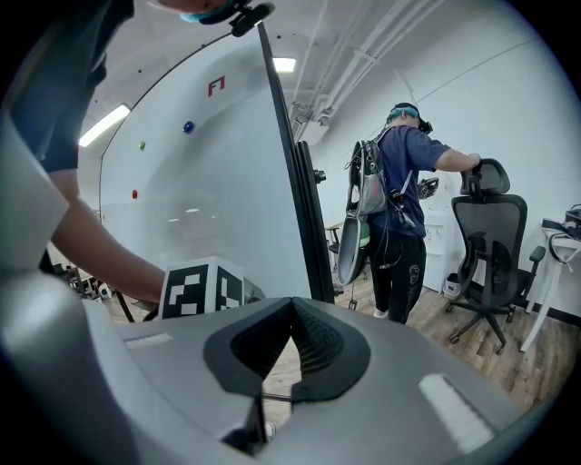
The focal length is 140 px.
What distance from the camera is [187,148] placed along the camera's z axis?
0.254 meters

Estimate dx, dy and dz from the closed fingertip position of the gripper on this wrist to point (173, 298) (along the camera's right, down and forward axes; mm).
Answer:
(-102, 11, -11)

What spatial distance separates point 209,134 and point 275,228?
25.9cm

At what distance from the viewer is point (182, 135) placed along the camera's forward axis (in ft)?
0.832

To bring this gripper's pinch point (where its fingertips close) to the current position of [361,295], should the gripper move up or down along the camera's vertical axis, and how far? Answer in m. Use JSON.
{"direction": "down", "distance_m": 0.835}

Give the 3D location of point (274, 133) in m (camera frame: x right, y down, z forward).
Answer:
(-0.032, -0.176, 0.224)

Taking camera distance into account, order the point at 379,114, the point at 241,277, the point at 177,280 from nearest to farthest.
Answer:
the point at 177,280 → the point at 241,277 → the point at 379,114

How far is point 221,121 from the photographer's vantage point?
23.5 centimetres

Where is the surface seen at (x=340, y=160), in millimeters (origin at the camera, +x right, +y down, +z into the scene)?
(1131, -1587, 2883)

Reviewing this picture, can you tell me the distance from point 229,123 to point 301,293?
1.247 feet

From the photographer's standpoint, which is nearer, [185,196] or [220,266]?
[220,266]

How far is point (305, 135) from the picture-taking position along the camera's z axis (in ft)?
11.643

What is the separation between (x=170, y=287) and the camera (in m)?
0.102

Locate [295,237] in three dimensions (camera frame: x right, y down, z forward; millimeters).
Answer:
(6, 15, 241)

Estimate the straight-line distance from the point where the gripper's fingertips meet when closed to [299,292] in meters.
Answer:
0.160

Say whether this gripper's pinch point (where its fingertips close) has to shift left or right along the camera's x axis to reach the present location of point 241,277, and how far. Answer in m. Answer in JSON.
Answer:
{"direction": "left", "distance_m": 0.054}

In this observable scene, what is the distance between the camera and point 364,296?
1.560m

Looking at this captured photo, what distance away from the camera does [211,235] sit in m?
0.267

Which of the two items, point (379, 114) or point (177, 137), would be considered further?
point (379, 114)

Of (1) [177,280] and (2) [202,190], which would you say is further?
(2) [202,190]

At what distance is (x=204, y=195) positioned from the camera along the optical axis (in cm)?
25.9

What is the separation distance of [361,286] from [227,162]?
2.158 m

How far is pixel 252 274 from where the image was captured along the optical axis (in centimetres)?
26.1

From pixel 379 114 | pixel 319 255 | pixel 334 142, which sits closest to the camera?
pixel 319 255

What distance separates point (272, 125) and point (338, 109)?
396.8 centimetres

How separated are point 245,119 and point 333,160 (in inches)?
135.66

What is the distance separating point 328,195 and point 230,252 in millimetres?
3390
